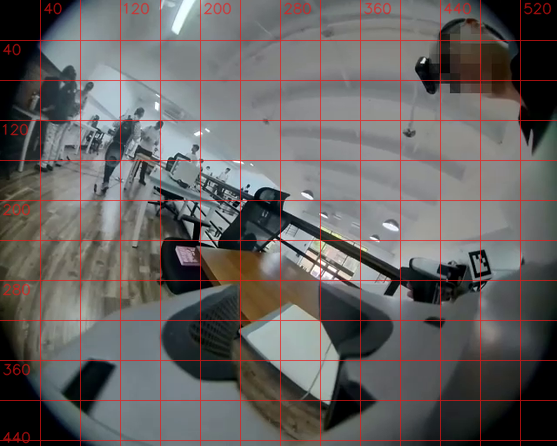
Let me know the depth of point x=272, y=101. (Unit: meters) roughly 2.72 m
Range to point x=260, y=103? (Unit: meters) roughly 2.92 m
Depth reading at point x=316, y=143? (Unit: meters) roughly 3.75 m
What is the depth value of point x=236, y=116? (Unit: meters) roughly 3.03 m
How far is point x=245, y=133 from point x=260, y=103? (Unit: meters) roughly 1.00 m
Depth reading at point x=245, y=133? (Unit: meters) roughly 3.53 m
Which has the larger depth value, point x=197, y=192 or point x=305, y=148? point x=305, y=148
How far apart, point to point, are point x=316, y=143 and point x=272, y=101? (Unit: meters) roughly 1.82 m
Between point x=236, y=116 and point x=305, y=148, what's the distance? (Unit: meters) roughly 2.54 m
